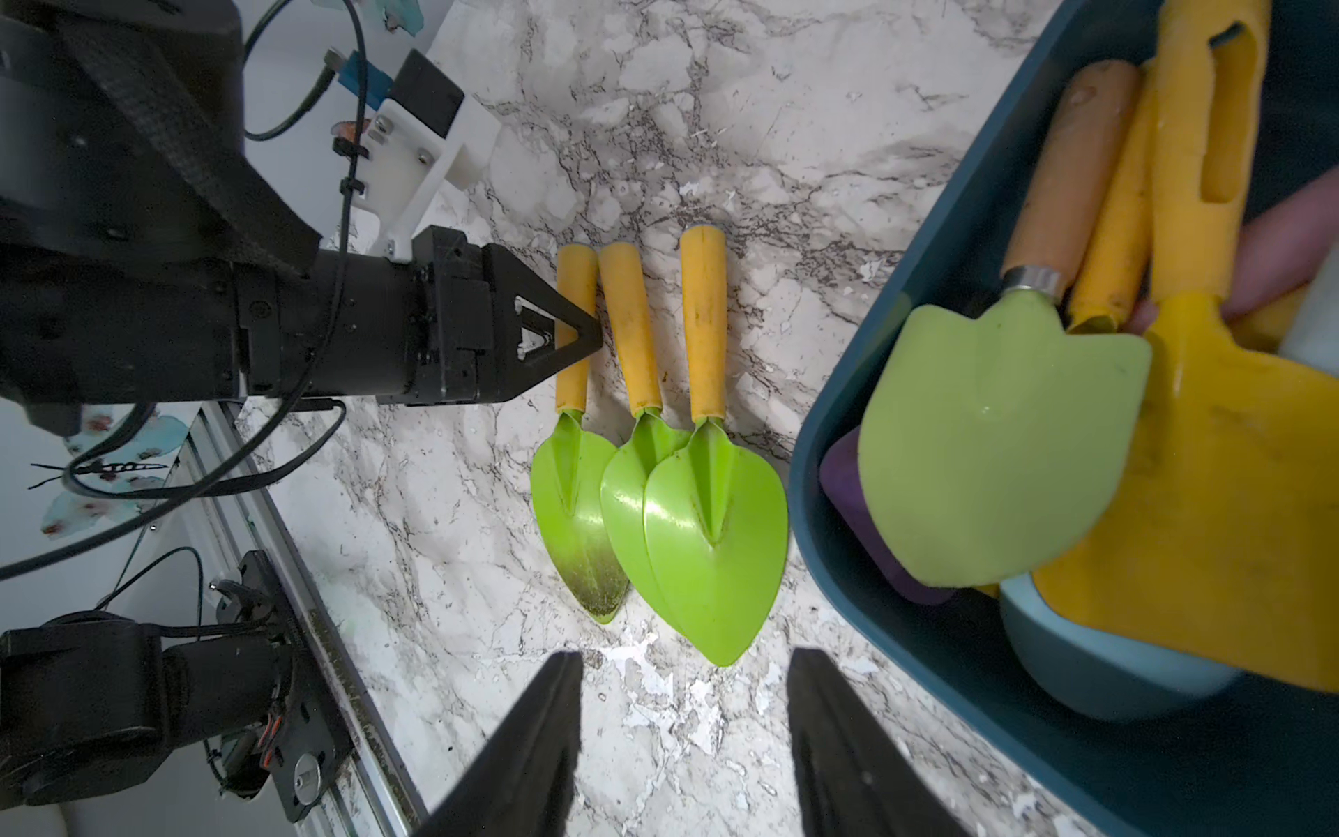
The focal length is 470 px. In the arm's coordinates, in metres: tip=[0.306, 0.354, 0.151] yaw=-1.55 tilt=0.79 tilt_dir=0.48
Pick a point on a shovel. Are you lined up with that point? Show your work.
Shovel: pixel (718, 527)
Spot straight below the gripper: (798, 598)
Error right in the picture ~ -0.031 m
Error up in the picture ~ 0.031 m
Picture right, in the arm's axes = (cos(yaw), sin(yaw)) = (cos(-1.55), sin(-1.55)) = (0.021, -1.000)
Picture up, in the arm's axes = (-sin(yaw), cos(yaw)) = (1.000, 0.021)
Move = error right * picture right + error up * picture up = -0.031 * (0.021, -1.000) + 0.031 * (1.000, 0.021) = (0.030, 0.032) m
New position = tip + move = (0.306, 0.354) + (0.030, 0.032) = (0.336, 0.386) m
Length of the move = sqrt(0.030**2 + 0.032**2) = 0.044 m
Lined up (within 0.02 m)? 0.044 >= 0.02, so no
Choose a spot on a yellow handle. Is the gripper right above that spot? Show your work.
Yellow handle: pixel (621, 263)
Spot straight below the gripper: (798, 598)
Error right in the picture ~ -0.087 m
Error up in the picture ~ 0.168 m
Picture right, in the arm's axes = (cos(yaw), sin(yaw)) = (cos(-1.55), sin(-1.55)) = (0.021, -1.000)
Picture up, in the arm's axes = (-sin(yaw), cos(yaw)) = (1.000, 0.021)
Move = error right * picture right + error up * picture up = -0.087 * (0.021, -1.000) + 0.168 * (1.000, 0.021) = (0.166, 0.091) m
New position = tip + move = (0.306, 0.354) + (0.166, 0.091) = (0.472, 0.445) m
Length of the move = sqrt(0.166**2 + 0.091**2) = 0.189 m
Lined up (within 0.02 m)? 0.189 >= 0.02, so no
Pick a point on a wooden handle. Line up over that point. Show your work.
Wooden handle: pixel (1095, 111)
Spot straight below the gripper: (798, 598)
Error right in the picture ~ 0.120 m
Error up in the picture ~ 0.166 m
Picture right, in the arm's axes = (cos(yaw), sin(yaw)) = (cos(-1.55), sin(-1.55)) = (0.021, -1.000)
Picture up, in the arm's axes = (-sin(yaw), cos(yaw)) = (1.000, 0.021)
Move = error right * picture right + error up * picture up = 0.120 * (0.021, -1.000) + 0.166 * (1.000, 0.021) = (0.169, -0.117) m
New position = tip + move = (0.306, 0.354) + (0.169, -0.117) = (0.475, 0.237) m
Length of the move = sqrt(0.169**2 + (-0.117)**2) = 0.206 m
Already lined up (within 0.02 m)? 0.206 >= 0.02, so no
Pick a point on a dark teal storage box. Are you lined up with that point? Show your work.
Dark teal storage box: pixel (1141, 762)
Spot straight below the gripper: (798, 598)
Error right in the picture ~ 0.107 m
Error up in the picture ~ -0.036 m
Picture right, in the arm's axes = (cos(yaw), sin(yaw)) = (cos(-1.55), sin(-1.55)) = (0.021, -1.000)
Picture up, in the arm's axes = (-sin(yaw), cos(yaw)) = (1.000, 0.021)
Move = error right * picture right + error up * picture up = 0.107 * (0.021, -1.000) + (-0.036) * (1.000, 0.021) = (-0.034, -0.108) m
New position = tip + move = (0.306, 0.354) + (-0.034, -0.108) = (0.272, 0.246) m
Length of the move = sqrt((-0.034)**2 + (-0.108)**2) = 0.113 m
Lined up (within 0.02 m)? 0.113 >= 0.02, so no
